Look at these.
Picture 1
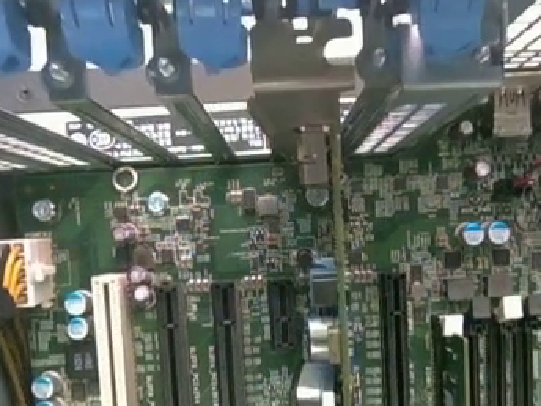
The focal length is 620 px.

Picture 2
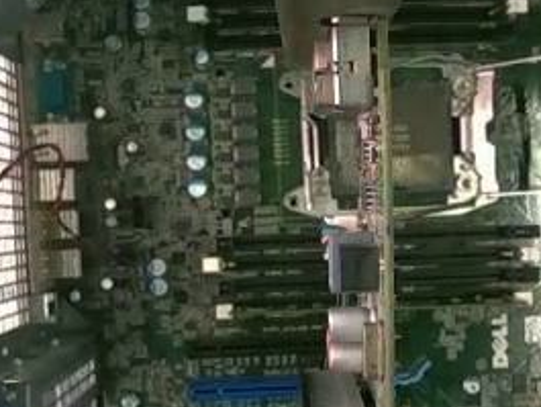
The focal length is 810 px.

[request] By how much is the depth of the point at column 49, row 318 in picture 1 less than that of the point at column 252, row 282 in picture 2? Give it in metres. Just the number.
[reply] 0.150
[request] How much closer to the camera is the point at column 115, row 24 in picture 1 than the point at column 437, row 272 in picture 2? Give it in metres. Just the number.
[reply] 0.268
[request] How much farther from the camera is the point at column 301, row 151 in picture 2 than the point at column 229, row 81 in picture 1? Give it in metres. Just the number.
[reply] 0.260
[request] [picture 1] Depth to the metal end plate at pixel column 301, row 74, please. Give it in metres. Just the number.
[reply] 0.120
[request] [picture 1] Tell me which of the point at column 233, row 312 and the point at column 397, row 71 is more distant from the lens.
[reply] point at column 233, row 312
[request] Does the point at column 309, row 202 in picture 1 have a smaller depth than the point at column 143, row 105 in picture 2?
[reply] Yes
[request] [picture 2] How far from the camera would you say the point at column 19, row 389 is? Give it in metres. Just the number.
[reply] 0.276
